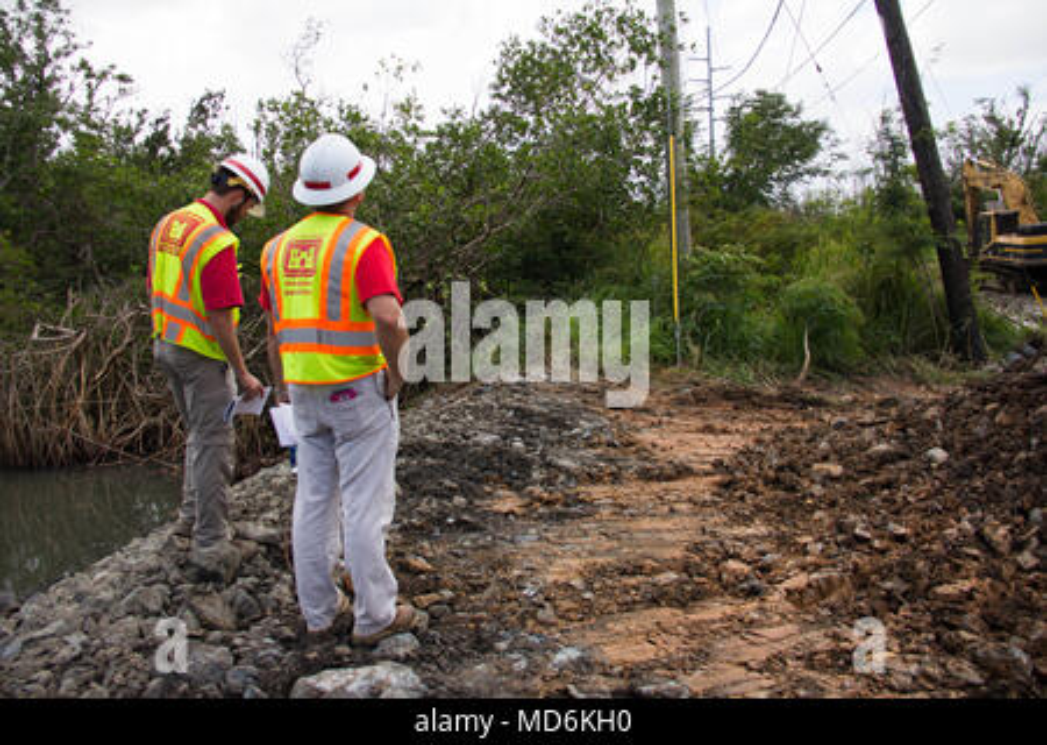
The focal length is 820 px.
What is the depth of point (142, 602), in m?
3.754
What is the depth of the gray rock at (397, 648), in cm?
327.0
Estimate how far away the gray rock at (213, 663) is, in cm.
323.2
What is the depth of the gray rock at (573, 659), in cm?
323.8
